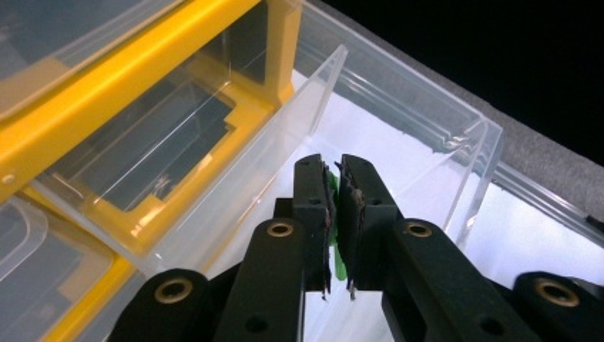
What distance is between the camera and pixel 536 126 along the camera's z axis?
1137mm

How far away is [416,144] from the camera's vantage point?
356mm

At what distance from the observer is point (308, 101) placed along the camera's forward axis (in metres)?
0.137

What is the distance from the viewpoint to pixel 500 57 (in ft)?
3.342

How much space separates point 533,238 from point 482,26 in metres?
0.903

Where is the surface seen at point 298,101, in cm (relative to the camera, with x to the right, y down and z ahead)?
(-0.1, -2.8, 12.4)

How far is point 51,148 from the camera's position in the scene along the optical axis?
0.257 ft

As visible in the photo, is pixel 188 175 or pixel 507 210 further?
pixel 507 210

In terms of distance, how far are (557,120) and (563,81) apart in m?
0.168

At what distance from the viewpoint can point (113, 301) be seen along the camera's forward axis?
6.08 inches

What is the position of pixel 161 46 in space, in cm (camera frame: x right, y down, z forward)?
(-4.2, -3.8, 9.3)

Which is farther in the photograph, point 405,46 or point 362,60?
point 405,46

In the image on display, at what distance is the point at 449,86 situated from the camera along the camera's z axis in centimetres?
117.3

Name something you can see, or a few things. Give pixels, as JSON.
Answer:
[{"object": "pulled-out clear drawer", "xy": [398, 143]}]

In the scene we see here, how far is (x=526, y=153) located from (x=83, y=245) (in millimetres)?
1415

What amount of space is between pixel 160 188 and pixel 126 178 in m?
0.018

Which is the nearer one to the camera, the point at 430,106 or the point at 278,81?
the point at 430,106

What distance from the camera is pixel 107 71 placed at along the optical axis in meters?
0.085
